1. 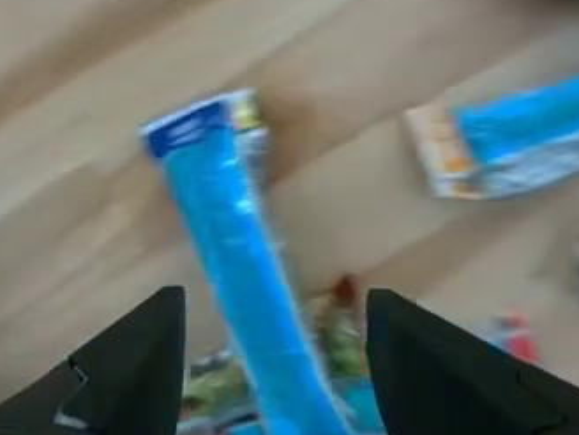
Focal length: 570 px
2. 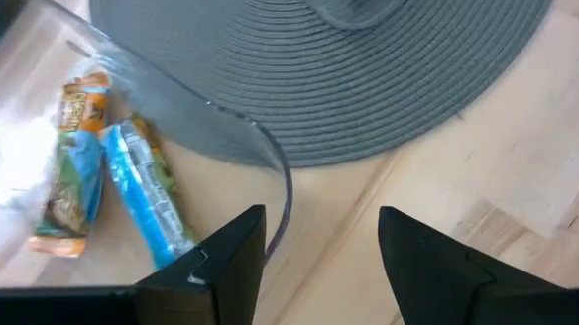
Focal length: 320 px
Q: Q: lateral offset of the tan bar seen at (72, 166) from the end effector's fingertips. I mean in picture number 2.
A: I'd say 165 mm left.
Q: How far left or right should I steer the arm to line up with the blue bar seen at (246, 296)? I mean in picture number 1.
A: Looks like 3 mm left.
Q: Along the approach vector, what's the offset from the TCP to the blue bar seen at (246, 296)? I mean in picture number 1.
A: About 72 mm along the axis.
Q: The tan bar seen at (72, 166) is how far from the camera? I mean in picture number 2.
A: Depth: 223 mm.
